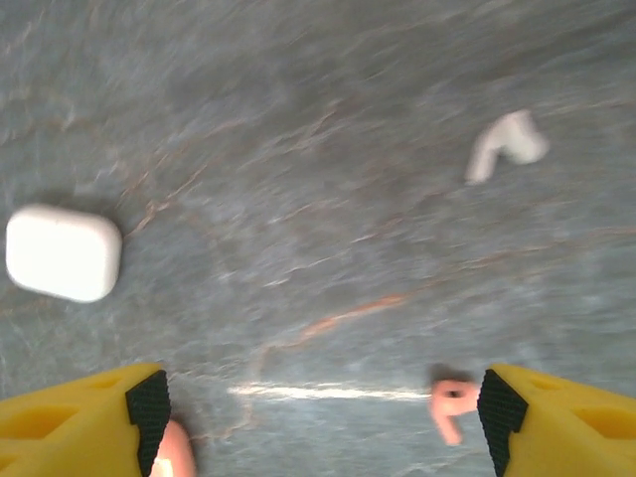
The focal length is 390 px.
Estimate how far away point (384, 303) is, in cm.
18.6
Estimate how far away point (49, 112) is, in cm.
20.9
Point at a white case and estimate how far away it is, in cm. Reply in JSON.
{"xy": [63, 252], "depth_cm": 19.2}
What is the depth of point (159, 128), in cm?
19.9
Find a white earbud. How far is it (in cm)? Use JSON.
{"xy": [507, 144], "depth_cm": 16.2}
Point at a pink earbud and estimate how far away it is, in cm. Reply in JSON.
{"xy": [452, 402], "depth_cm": 17.2}
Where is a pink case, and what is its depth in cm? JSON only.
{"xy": [174, 452], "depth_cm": 19.5}
